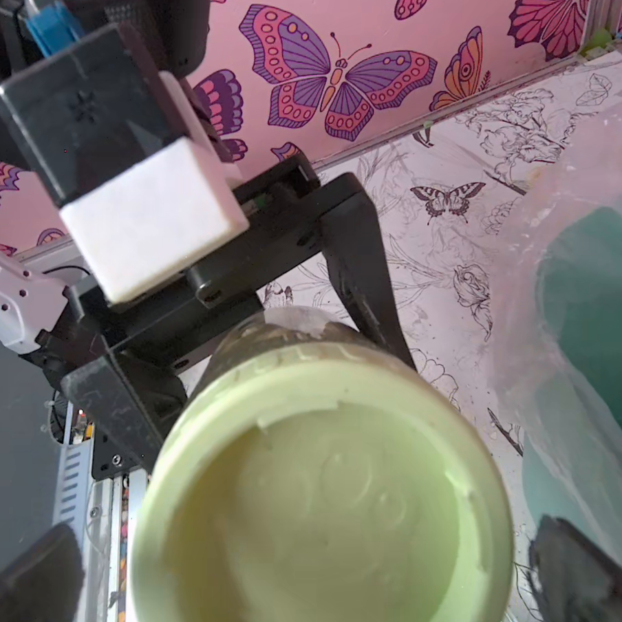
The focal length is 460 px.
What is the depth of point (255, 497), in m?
0.10
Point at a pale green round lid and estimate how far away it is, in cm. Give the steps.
Location: (319, 561)
Edge pixels: (136, 524), (510, 524)
Apparent size = 510 - 136 = 374 px
Actual size ≈ 7.5 cm
Depth = focal length * actual size / apparent size = 460 * 7.5 / 374 = 9.2 cm
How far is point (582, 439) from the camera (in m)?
0.16
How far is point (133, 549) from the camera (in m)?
0.09
